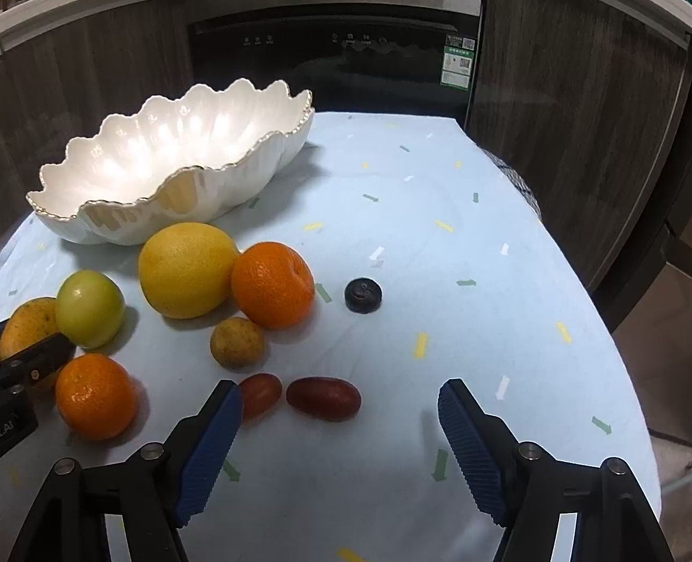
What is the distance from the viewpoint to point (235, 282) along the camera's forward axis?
16.3 centimetres

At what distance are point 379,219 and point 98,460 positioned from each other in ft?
0.787

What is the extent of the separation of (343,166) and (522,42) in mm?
330

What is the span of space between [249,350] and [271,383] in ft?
0.065

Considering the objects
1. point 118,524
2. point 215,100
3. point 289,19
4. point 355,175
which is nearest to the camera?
point 118,524

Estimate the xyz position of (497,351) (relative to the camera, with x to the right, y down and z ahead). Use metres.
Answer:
(0.082, 0.038, 0.164)

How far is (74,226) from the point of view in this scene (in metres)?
0.168

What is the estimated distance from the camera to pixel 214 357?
154 millimetres

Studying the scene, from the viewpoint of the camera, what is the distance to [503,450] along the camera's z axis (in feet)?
0.227

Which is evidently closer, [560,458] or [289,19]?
[560,458]

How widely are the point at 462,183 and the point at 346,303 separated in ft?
0.580

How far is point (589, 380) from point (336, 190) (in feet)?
0.781

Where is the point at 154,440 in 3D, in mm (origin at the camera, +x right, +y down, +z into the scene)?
(-92, 75, 126)

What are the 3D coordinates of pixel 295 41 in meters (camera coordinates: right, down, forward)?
(-0.085, -0.417, 0.461)

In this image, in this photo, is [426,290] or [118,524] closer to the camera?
[118,524]

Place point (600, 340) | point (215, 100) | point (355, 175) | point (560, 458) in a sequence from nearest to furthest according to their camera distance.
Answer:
point (560, 458) < point (600, 340) < point (355, 175) < point (215, 100)

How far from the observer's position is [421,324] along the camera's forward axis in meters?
0.178

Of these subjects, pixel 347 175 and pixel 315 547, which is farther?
pixel 347 175

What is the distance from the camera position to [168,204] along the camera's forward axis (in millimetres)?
177

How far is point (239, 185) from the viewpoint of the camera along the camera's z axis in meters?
0.210

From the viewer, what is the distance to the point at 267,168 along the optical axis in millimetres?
217

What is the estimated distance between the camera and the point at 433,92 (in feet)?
1.442

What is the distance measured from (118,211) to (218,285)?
0.082 meters
